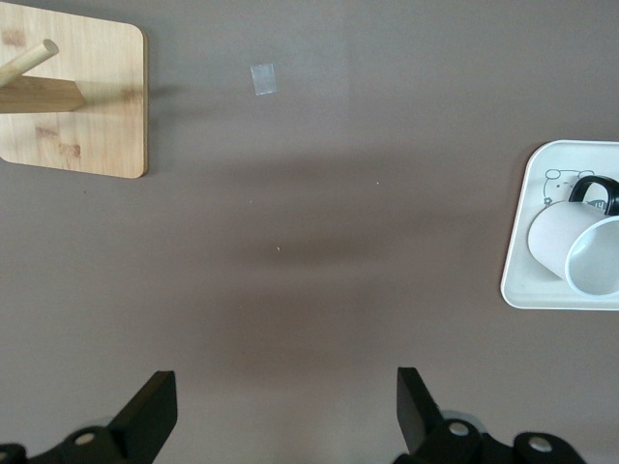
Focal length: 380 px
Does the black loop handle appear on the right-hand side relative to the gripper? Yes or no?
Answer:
Yes
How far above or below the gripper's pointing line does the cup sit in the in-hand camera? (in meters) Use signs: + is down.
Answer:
-0.044
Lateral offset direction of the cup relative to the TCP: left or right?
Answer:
right
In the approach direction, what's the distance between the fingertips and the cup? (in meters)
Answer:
0.233
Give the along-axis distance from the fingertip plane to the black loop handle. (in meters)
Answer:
0.280
